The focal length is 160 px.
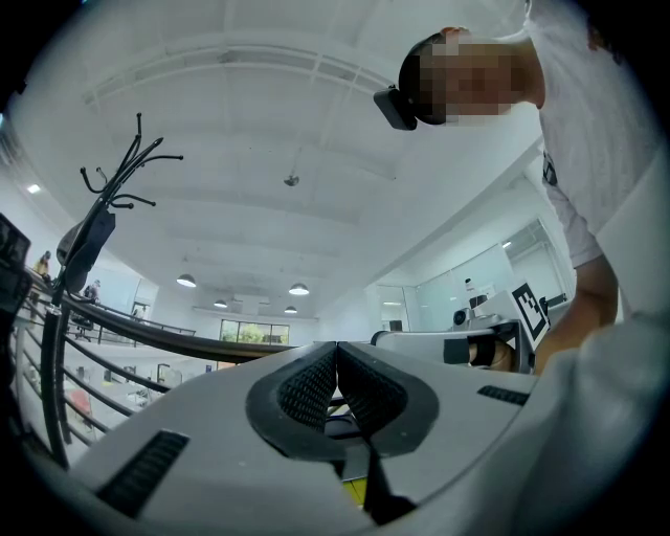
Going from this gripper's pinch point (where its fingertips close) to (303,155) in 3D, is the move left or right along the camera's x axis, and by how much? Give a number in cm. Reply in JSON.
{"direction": "left", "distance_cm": 58.2}

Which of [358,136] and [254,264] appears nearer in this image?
[358,136]

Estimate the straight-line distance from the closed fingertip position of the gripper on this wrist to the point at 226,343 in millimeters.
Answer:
581

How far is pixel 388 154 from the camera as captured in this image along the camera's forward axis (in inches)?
97.63

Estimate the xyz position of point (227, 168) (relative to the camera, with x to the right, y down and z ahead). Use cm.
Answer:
(-207.1, -192.6, 241.3)

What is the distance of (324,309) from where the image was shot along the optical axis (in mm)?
6900

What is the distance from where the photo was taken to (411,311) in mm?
4506

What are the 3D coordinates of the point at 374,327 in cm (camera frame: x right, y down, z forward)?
(100.2, 153.7, 392.0)

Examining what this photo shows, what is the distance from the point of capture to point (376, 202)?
346.5 centimetres

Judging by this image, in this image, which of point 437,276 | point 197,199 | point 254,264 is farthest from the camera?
point 254,264

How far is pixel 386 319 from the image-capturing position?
427.2cm

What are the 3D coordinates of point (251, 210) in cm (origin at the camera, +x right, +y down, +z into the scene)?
(-202.8, -138.6, 347.5)

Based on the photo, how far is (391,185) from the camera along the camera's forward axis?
2967 mm

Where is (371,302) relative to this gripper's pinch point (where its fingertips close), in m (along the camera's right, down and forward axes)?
(0.950, 0.866, 4.066)

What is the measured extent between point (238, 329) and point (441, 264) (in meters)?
8.673

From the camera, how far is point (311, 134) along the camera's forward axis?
6.933ft

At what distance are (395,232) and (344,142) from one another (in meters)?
1.839

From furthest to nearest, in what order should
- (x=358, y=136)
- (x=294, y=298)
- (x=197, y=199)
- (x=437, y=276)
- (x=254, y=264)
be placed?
(x=294, y=298) → (x=254, y=264) → (x=437, y=276) → (x=197, y=199) → (x=358, y=136)

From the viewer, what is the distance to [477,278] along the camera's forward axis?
9.812 ft

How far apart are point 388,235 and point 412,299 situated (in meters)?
2.734

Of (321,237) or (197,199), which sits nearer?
(197,199)

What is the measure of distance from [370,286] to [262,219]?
338.2cm

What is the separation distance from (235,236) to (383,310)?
191.38 inches

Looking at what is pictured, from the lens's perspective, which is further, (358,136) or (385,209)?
(385,209)

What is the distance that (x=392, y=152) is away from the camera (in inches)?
96.26

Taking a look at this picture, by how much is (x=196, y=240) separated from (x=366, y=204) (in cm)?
503.5

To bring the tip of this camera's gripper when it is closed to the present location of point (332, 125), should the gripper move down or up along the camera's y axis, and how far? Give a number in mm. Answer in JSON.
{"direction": "up", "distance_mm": 2299}
